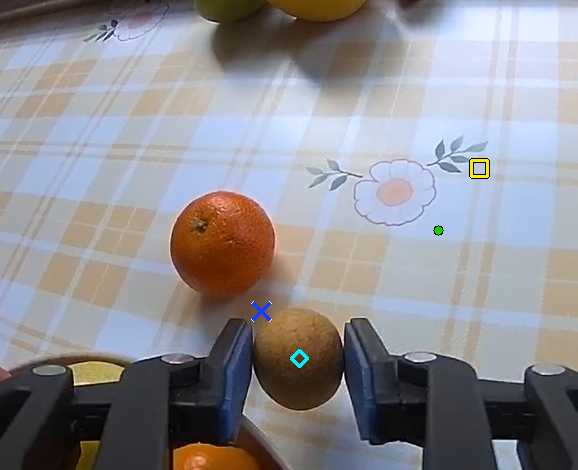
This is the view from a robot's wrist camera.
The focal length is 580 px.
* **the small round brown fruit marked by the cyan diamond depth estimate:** 12.6 centimeters
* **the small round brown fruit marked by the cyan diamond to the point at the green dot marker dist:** 9.7 centimeters
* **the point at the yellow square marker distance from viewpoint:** 21.0 centimeters
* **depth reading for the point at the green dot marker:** 20.3 centimeters
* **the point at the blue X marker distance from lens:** 21.1 centimeters
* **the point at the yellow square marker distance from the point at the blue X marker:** 9.6 centimeters
